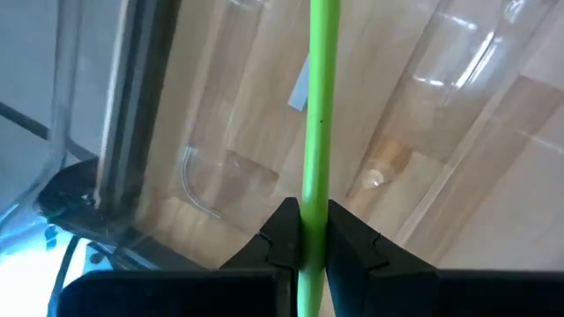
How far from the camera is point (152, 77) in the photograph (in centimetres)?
19.1

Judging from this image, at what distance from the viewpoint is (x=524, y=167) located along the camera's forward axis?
145mm

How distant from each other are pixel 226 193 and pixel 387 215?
0.355 ft

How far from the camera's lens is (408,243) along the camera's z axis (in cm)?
17.5

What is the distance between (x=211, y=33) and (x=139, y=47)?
50 mm

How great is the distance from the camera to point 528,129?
141 millimetres

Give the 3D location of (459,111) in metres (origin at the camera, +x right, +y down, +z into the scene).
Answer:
(0.091, -0.026, 0.147)

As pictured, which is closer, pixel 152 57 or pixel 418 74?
pixel 418 74

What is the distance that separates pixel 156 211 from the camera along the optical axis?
0.749 feet

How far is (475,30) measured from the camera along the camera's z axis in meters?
0.136

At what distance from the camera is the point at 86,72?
0.210 m

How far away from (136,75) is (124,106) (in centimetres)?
2.5

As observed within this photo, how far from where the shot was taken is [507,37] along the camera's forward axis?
0.133 m

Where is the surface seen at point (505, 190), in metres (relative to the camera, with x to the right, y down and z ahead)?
(0.118, 0.016, 0.151)

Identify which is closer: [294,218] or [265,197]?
[294,218]

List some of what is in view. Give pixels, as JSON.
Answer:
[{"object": "green utensil handle", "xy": [315, 123]}]

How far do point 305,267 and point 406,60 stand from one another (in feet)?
0.390

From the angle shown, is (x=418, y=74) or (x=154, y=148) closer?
(x=418, y=74)
